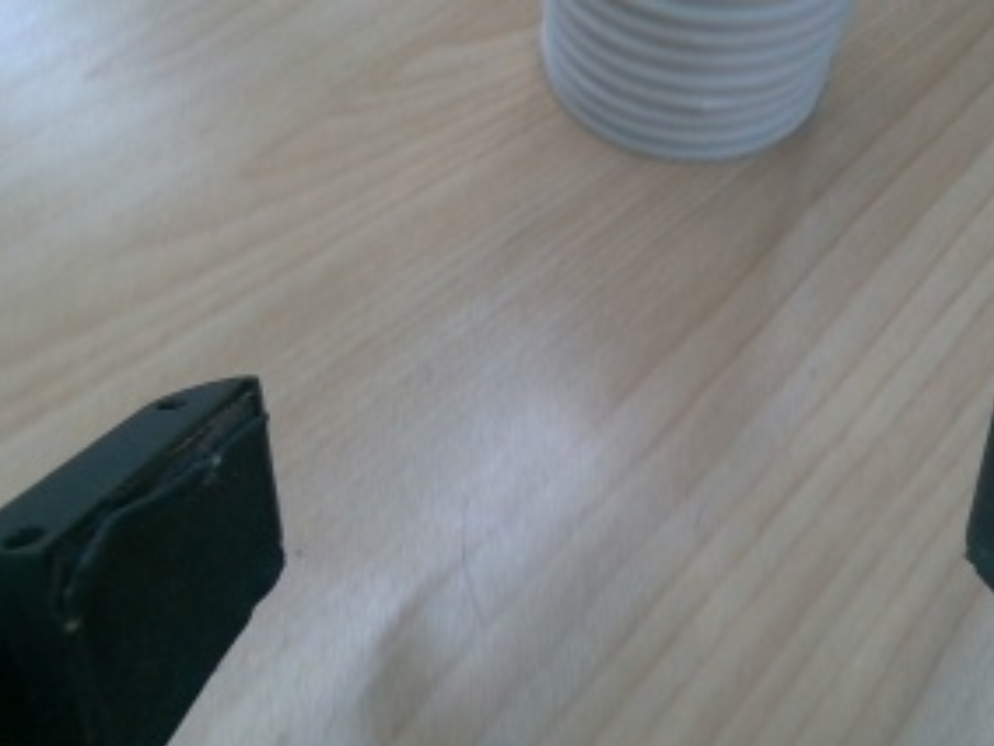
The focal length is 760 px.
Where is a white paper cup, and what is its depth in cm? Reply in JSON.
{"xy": [687, 78], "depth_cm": 16.2}
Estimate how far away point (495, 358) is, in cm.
15.8
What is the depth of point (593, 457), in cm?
14.9
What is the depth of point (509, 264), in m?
0.169
